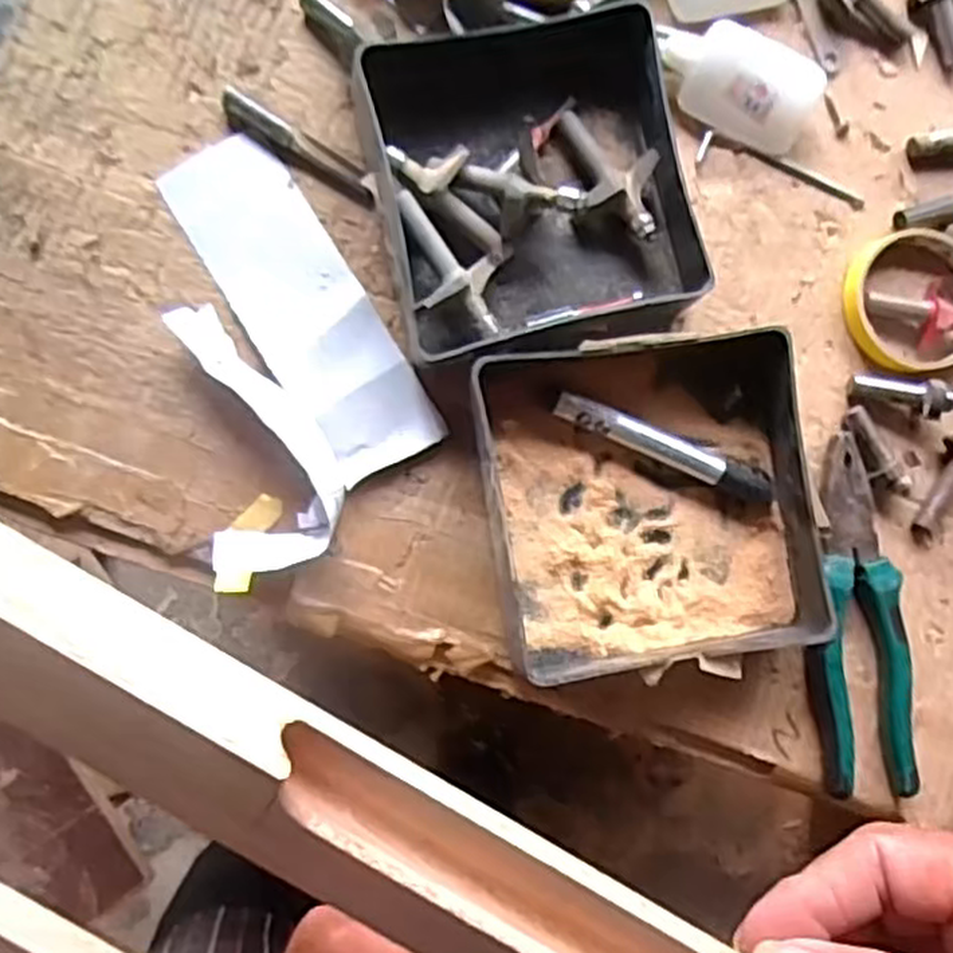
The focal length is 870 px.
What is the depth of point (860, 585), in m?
0.48
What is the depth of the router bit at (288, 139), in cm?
47.3
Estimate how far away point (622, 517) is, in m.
0.45
